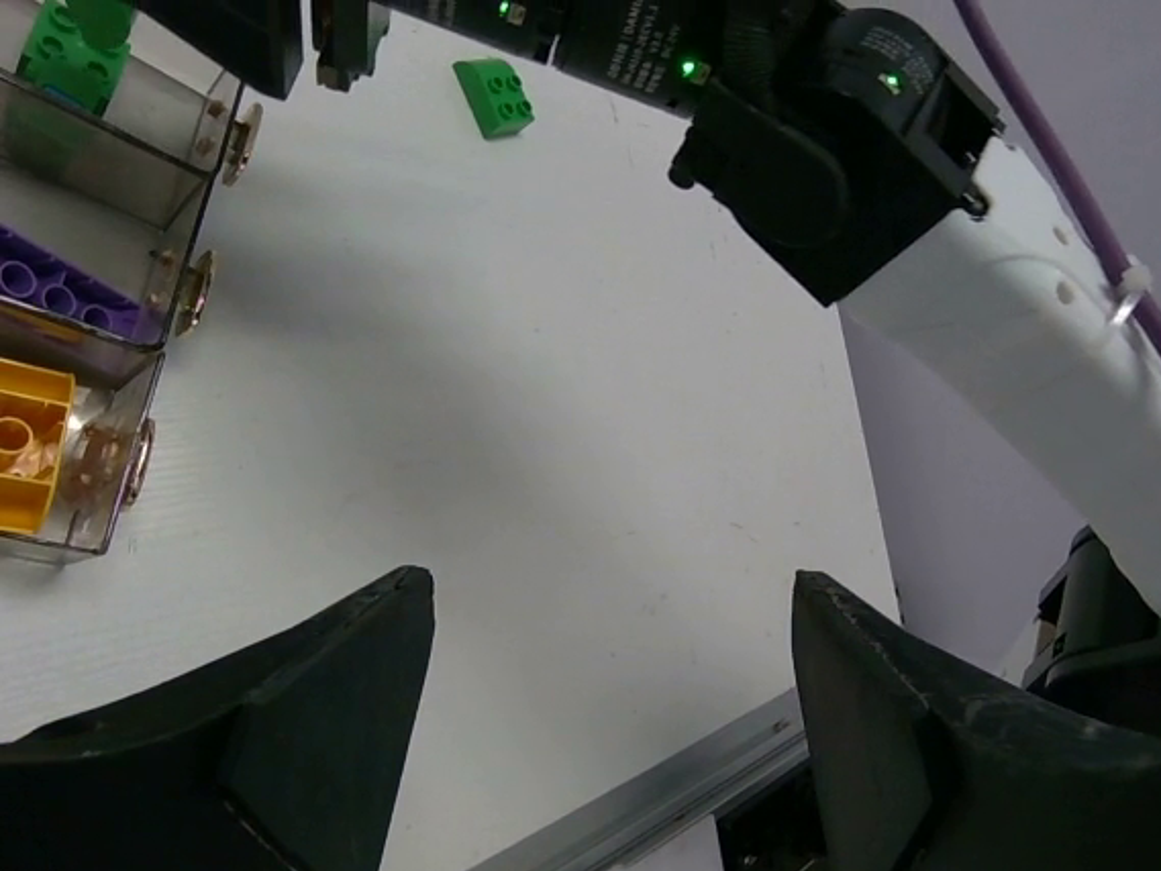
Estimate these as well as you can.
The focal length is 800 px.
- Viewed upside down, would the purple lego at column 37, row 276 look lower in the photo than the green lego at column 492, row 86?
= no
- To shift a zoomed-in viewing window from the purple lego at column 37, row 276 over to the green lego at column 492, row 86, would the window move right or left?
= right
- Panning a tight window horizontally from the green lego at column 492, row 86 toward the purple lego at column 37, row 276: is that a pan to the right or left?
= left
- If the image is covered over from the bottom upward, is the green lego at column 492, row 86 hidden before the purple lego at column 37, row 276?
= no
